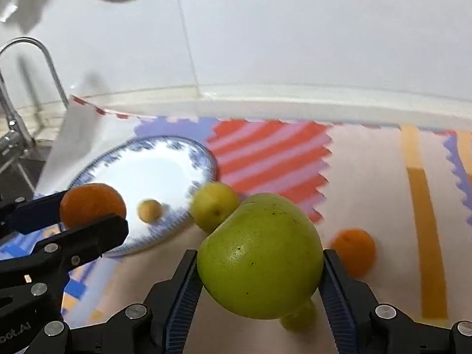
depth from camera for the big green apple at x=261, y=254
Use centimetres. Approximately 9.8 centimetres.
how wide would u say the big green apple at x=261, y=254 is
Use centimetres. Approximately 4.8 centimetres.
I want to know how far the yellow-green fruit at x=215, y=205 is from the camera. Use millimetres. Approximately 259 millimetres.
